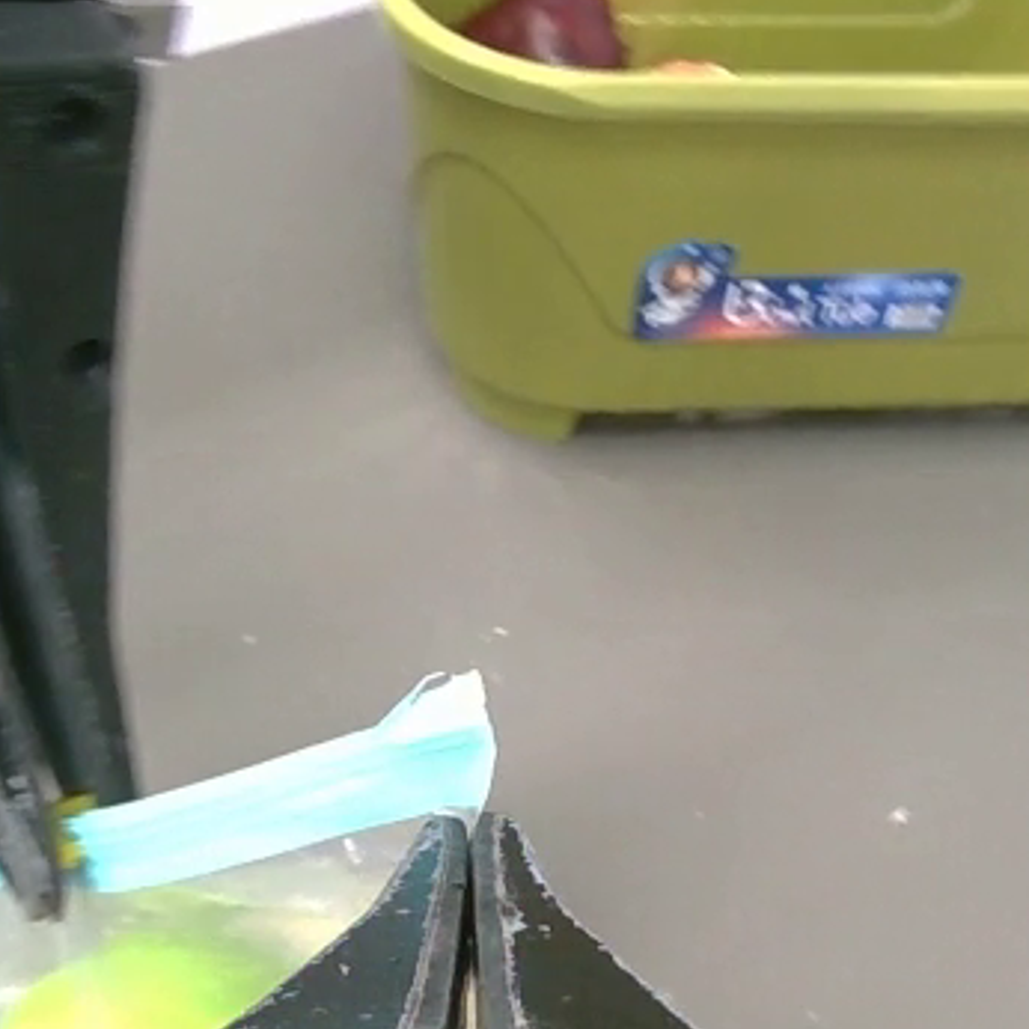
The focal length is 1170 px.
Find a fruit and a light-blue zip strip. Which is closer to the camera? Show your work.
Fruit: at (551, 19), depth ≈ 52.7 cm
Light-blue zip strip: at (420, 762), depth ≈ 15.5 cm
Compare the depths: 15.5 < 52.7
Closer to the camera: light-blue zip strip
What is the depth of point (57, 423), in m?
0.16
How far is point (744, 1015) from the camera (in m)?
0.36
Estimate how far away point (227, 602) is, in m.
0.44
